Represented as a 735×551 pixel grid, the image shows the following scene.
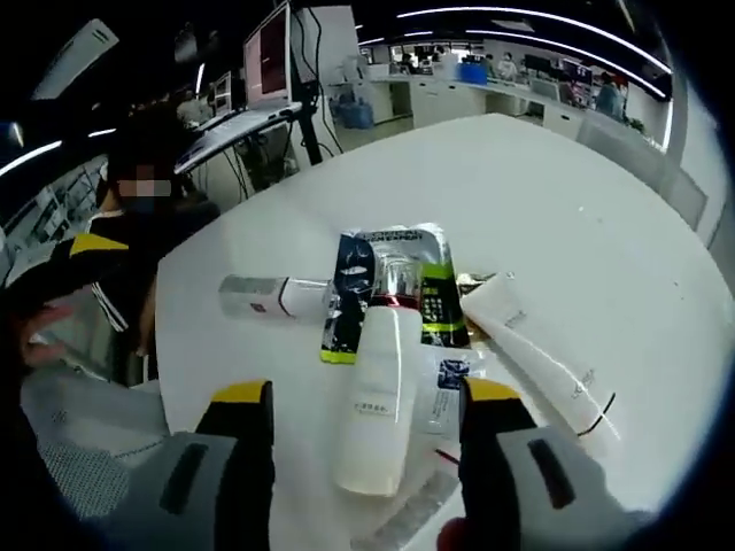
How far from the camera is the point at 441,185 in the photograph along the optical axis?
328mm

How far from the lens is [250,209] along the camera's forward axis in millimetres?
370

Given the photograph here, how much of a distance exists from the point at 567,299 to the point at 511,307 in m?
0.08

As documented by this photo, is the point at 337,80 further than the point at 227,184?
Yes

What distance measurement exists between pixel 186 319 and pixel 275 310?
0.449 feet

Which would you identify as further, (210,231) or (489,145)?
(489,145)

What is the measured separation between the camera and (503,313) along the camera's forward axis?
167 mm

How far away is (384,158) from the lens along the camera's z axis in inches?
16.49

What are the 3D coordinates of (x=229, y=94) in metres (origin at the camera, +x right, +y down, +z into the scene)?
(-0.729, -0.963, 0.861)

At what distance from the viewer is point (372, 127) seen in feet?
9.70

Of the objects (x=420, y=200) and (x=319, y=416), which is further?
(x=420, y=200)

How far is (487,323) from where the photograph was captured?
170mm

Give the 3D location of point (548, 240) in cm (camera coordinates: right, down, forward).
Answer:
(22.0, -4.2, 22.8)

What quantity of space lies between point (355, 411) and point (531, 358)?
0.446 ft

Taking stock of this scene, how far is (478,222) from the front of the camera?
0.866 ft

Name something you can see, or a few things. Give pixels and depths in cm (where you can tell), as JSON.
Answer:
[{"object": "silvery pouch", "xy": [436, 249], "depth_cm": 23.8}, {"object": "white table", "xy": [551, 219], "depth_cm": 25.1}, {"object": "small clear tube", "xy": [267, 297]}, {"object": "white bottle", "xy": [381, 395], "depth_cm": 12.1}, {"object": "long white tube", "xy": [538, 357], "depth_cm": 14.2}]

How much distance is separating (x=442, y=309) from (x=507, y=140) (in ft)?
1.77

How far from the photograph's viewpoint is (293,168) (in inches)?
70.70
